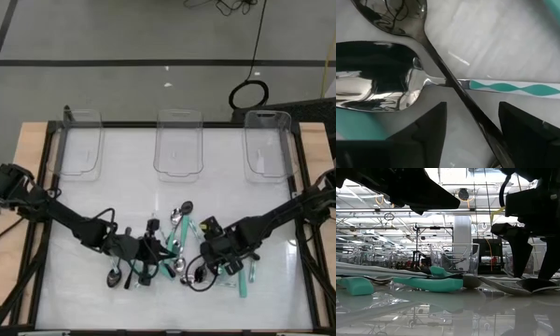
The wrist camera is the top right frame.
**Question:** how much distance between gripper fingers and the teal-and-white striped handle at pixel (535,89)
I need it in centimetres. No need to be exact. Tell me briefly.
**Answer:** The fingertips are 5 cm from the teal-and-white striped handle at pixel (535,89).

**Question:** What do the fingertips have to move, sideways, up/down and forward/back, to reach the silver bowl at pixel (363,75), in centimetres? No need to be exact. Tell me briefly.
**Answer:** About 6 cm to the left, 3 cm up and 2 cm back.

